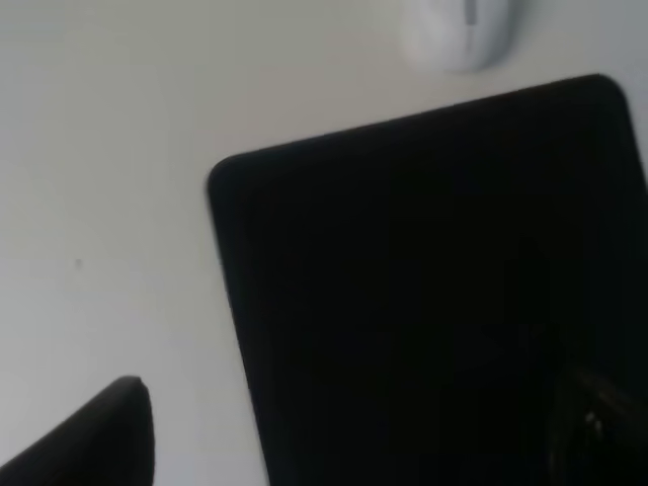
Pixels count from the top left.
Prompt: Can you tell how far the mouse @ (465, 30) is from the camera? Measure in cm.
Response: 34.5

Prompt: Distance of point (278, 97) relative to point (444, 268)? Measure in cm.
Response: 12.8

Prompt: how far away is point (433, 393) from the camera in this shot
Measure in cm.
Response: 32.4

Prompt: How far is point (387, 317) from where the picture was taken? Measure in cm.
Response: 32.4

Prompt: depth from camera for point (444, 268)
Measure in cm.
Response: 33.1

Prompt: What's the distance from my viewpoint to point (380, 79)? Measure in cm.
Response: 33.8

Prompt: I want to know how far point (68, 157) is from the camera. Measure in cm.
Response: 31.9

